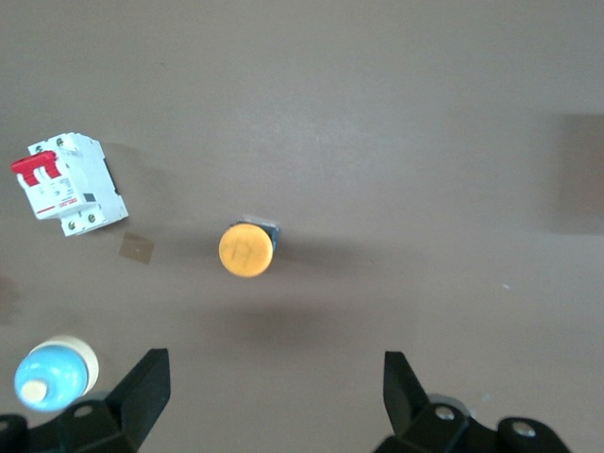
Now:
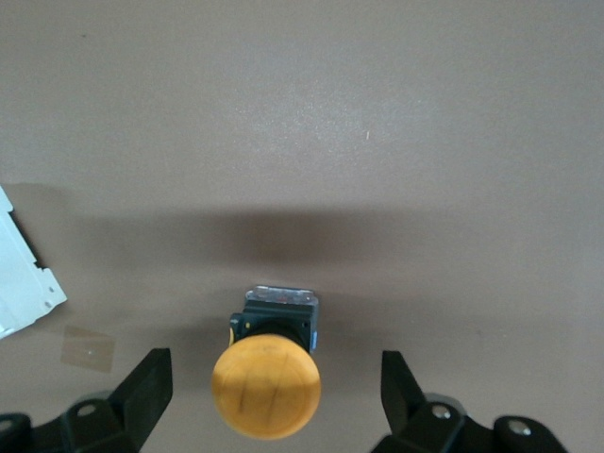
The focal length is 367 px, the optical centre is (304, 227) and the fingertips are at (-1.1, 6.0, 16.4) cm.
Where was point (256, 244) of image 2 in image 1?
[247, 194]
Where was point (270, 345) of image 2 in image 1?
[249, 228]
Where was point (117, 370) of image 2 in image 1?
[153, 264]
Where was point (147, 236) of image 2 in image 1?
[183, 182]
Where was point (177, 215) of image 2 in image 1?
[202, 172]
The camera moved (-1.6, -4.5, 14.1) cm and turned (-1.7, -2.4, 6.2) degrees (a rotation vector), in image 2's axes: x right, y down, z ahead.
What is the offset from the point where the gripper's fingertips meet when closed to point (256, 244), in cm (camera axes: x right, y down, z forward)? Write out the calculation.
In image 1: (247, 194)
Lens distortion: small
Without the rotation = (247, 194) rotated by (1.7, 2.4, -6.2) degrees = (259, 189)
Shift in y = 189 − 244 = -55 px
Pixels from centre = 189 − 227 = -38 px
Depth = (focal length × move down − pixels from centre × move ahead) / shift = (367 × (-4.5) − (-38) × 14.1) / (-55) = (-1651.5 − (-535.8)) / (-55) = -1115.7 / (-55) = 20.3 cm
Right of the camera = (x − centre x) × depth / focal length = (256 − 304) × 20.3 / 367 = -2.7 cm
Down from the camera = (y − centre y) × depth / focal length = (244 − 227) × 20.3 / 367 = 0.9 cm
From the fingertips = (right, down, depth) − fingertips = (-2.7, 0.9, 20.3) − (-1.1, 6.0, 16.4) = (-1.6, -5.1, 3.9) cm
Would the fingertips close on that exact spot? no
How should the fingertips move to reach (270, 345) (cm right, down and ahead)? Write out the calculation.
In image 1: (249, 228)
Lens distortion: small
Without the rotation = (249, 228) rotated by (1.7, 2.4, -6.2) degrees = (264, 222)
Shift in y = 222 − 345 = -123 px
Pixels from centre = 222 − 227 = -5 px
Depth = (focal length × move down − pixels from centre × move ahead) / shift = (367 × (-4.5) − (-5) × 14.1) / (-123) = (-1651.5 − (-70.5)) / (-123) = -1581 / (-123) = 12.9 cm
Right of the camera = (x − centre x) × depth / focal length = (270 − 304) × 12.9 / 367 = -1.2 cm
Down from the camera = (y − centre y) × depth / focal length = (345 − 227) × 12.9 / 367 = 4.1 cm
From the fingertips = (right, down, depth) − fingertips = (-1.2, 4.1, 12.9) − (-1.1, 6.0, 16.4) = (-0.1, -1.9, -3.5) cm
Would the fingertips close on that exact spot? no
